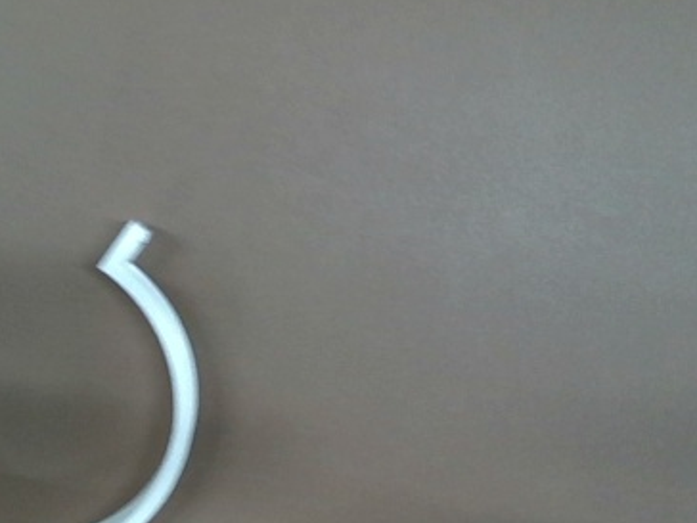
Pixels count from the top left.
What distance is the spot at pixel (98, 353) from the camera at? Report lengths in inches.
13.2
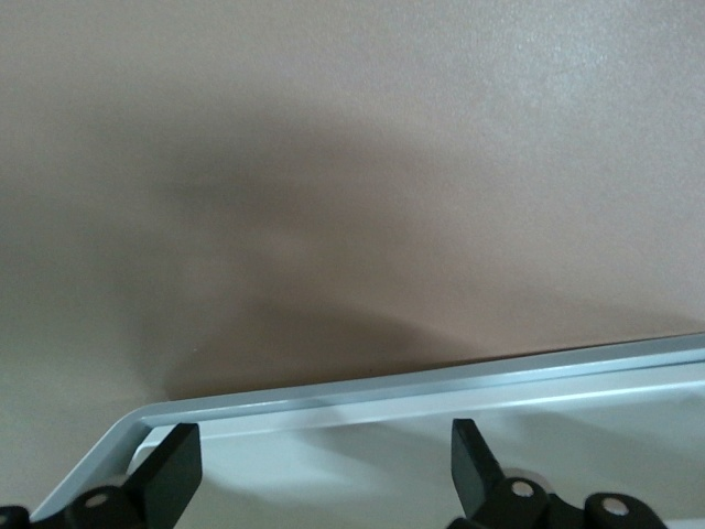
What distance is the spot at pixel (327, 53) from the camera at? Report lengths in inches.
5.8
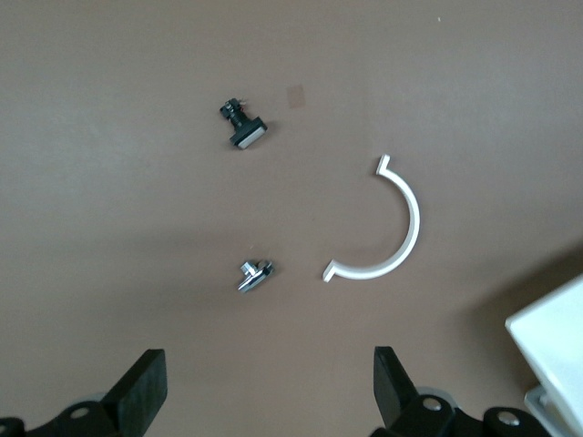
What distance is the spot at pixel (452, 158) from the camera at? Report lengths in inches.
19.3
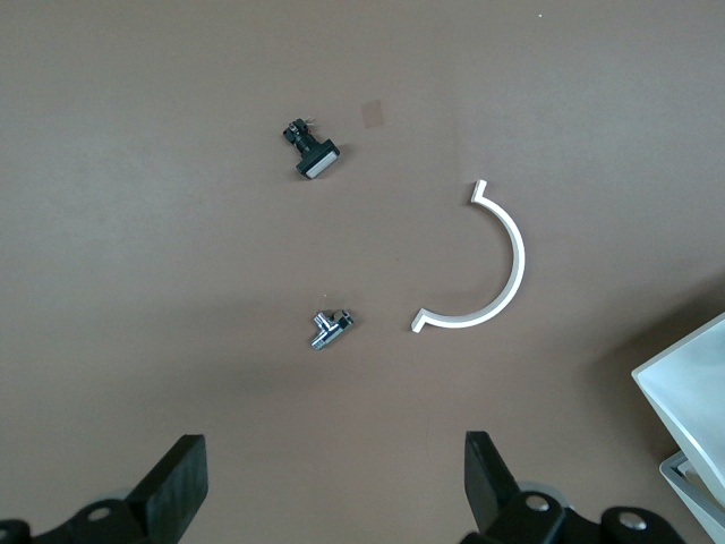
What distance is the spot at pixel (496, 390) from the camera at? Report lengths in inches.
21.7
